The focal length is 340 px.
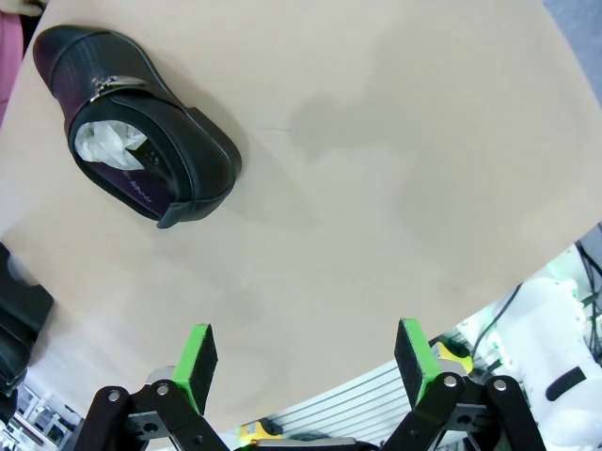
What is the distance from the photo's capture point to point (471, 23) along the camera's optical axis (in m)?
0.213

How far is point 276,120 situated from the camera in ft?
0.924

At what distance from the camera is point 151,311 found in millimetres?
425

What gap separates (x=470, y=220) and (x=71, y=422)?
4.865m

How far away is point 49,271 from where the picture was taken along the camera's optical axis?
0.432 meters

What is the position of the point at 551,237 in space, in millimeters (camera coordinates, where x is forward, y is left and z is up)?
(288, -260, -4)

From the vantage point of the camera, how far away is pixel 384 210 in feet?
1.006

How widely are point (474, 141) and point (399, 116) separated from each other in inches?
2.78

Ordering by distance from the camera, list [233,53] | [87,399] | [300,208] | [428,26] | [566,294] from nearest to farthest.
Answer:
1. [428,26]
2. [233,53]
3. [300,208]
4. [566,294]
5. [87,399]

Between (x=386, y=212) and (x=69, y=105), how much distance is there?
0.966 feet

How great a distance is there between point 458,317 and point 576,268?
27.4 cm

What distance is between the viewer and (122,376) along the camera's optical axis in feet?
1.751

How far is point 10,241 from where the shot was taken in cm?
42.4

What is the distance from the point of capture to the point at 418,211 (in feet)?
0.989

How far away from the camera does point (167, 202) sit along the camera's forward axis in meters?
0.240

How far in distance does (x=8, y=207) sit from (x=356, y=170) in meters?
0.509

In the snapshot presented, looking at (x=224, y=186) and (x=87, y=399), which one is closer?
(x=224, y=186)

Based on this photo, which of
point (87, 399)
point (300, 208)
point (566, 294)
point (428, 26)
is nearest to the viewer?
point (428, 26)

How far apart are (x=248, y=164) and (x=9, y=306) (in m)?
0.462

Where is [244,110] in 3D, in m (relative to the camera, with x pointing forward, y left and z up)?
(0.281, 0.049, 0.107)

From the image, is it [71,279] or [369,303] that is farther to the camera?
[71,279]

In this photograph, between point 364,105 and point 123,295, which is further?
point 123,295

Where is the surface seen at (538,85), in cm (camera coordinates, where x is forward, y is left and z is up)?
(22.4, -20.5, 12.7)
